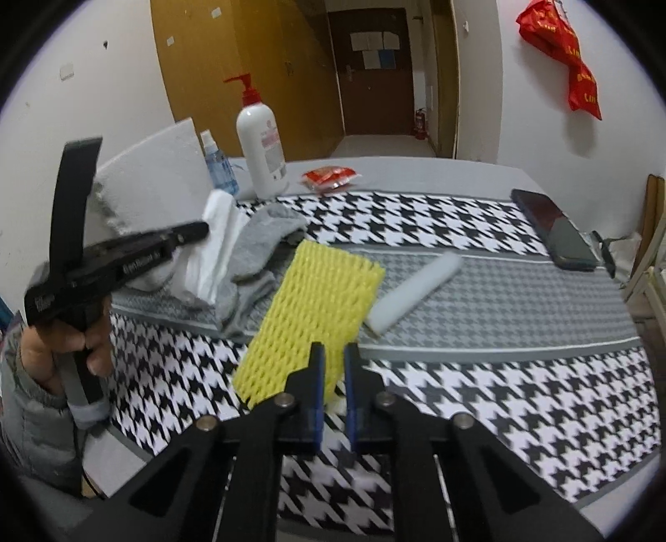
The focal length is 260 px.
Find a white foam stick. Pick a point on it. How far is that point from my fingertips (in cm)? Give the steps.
Where the fingertips would meet: pixel (335, 354), depth ≈ 12.9 cm
White foam stick: pixel (401, 299), depth ≈ 18.7 cm
Ahead = object depth − fingertip depth = 18.7 − 12.9 = 5.8 cm
Right of the fingertips ≈ 4.9 cm
Down from the fingertips ≈ -2.5 cm
Distance = √(ahead² + right² + down²) = √(5.8² + 4.9² + (-2.5)²) = 8.0 cm
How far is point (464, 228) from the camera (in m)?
0.255
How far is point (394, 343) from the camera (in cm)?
17.3
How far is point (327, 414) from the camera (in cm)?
14.4
